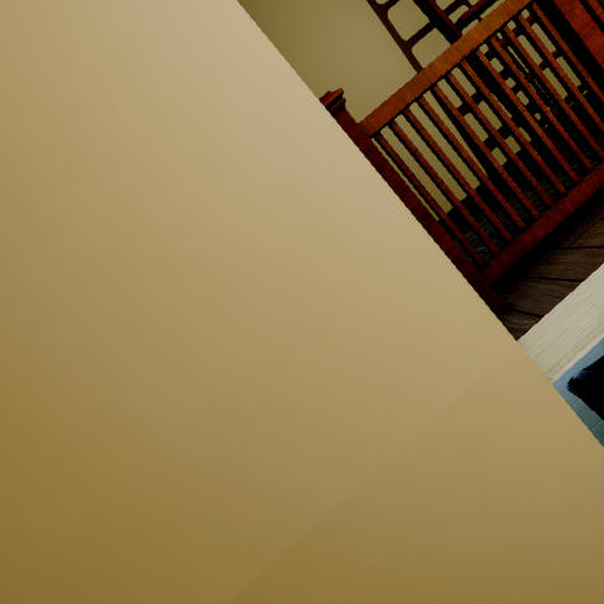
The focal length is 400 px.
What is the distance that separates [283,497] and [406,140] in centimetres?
135

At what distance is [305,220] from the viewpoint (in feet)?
4.13

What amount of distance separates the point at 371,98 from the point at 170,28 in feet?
7.78

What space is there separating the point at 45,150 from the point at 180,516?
1194 millimetres

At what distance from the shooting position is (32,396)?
1.31m

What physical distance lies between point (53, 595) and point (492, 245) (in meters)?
1.91

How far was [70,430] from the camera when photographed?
1326mm

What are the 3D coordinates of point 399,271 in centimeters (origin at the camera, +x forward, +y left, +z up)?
(127, -32, 10)

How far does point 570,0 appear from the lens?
1415 mm

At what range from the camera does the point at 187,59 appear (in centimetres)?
121

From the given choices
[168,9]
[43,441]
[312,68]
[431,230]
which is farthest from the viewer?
[312,68]

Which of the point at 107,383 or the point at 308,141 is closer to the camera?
the point at 308,141

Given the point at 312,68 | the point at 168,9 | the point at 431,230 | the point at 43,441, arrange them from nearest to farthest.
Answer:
the point at 168,9, the point at 43,441, the point at 431,230, the point at 312,68

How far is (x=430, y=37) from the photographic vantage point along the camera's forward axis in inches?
123

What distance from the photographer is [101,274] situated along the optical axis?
1.28 meters

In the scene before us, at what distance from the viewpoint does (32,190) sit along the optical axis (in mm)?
1250

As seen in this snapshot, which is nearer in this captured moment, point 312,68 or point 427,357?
point 427,357

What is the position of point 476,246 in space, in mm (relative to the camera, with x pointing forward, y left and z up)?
(2523, -1152, 366)

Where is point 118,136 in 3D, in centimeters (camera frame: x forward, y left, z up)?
(123, 55, 50)

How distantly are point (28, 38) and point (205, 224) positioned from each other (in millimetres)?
737

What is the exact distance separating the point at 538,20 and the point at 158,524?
230 centimetres

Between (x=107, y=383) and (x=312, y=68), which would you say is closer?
(x=107, y=383)

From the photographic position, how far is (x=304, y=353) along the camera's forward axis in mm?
1301
